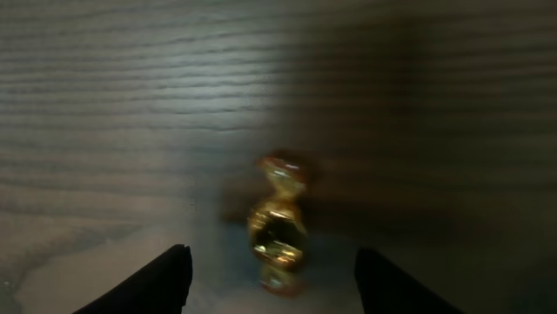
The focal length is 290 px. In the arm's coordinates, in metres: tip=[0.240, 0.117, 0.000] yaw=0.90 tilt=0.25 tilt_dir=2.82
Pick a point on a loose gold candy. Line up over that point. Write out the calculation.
Loose gold candy: pixel (278, 228)
Going straight down, the gripper lands at: (279, 238)
Gap right in the picture: about -0.001 m
Gap up in the picture: about 0.003 m
Picture right, in the arm's axes = (cos(yaw), sin(yaw)) = (cos(0.90), sin(0.90)) = (0.622, 0.783)
Picture up, in the arm's axes = (-sin(yaw), cos(yaw)) = (-0.783, 0.622)
Move = gap right * picture right + gap up * picture up = -0.001 * (0.622, 0.783) + 0.003 * (-0.783, 0.622) = (-0.003, 0.001) m
Goal = tip + move = (0.240, 0.117) + (-0.003, 0.001) = (0.237, 0.118) m
Length of the move = sqrt((-0.003)^2 + 0.001^2) = 0.003 m
Already lined up (within 0.02 m)? 0.003 < 0.02, so yes
